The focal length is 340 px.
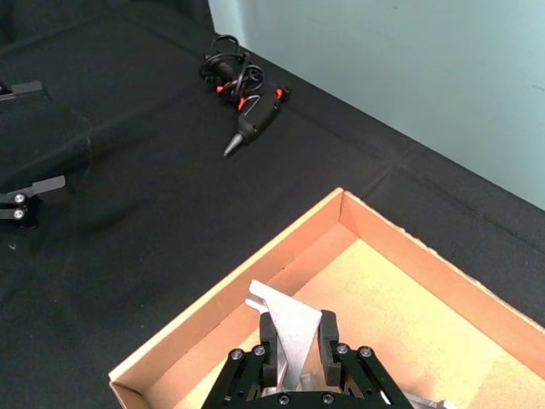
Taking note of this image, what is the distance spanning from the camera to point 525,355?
212mm

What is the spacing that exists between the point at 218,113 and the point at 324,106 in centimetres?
12.4

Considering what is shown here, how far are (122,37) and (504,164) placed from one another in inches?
26.34

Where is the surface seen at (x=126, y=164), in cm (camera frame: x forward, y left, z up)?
(34.9, 15.2, 4.3)

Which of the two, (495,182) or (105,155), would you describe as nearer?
(105,155)

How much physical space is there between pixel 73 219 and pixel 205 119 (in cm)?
17.4

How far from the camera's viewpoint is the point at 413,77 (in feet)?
2.02

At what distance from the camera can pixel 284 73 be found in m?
0.43

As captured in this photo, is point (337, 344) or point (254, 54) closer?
point (337, 344)

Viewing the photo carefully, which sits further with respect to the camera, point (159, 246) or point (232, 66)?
point (232, 66)

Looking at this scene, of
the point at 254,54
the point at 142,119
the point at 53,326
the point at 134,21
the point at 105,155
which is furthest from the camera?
the point at 134,21

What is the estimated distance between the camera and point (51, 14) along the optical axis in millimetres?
611

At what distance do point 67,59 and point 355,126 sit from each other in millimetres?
430

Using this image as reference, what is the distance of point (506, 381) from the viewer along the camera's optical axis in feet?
0.69

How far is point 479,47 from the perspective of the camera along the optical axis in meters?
0.50

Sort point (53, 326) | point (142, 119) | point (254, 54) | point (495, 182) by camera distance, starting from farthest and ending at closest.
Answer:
1. point (495, 182)
2. point (254, 54)
3. point (142, 119)
4. point (53, 326)

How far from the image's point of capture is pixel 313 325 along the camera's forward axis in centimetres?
15.2

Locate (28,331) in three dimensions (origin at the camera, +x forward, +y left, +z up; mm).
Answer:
(246, 180, -94)

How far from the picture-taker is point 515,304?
9.53 inches

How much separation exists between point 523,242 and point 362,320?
0.504 ft

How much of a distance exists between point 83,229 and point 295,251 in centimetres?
19.3

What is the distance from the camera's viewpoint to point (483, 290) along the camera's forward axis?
21.0 centimetres

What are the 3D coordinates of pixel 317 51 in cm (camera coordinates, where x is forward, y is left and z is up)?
(76.7, -10.4, 35.3)
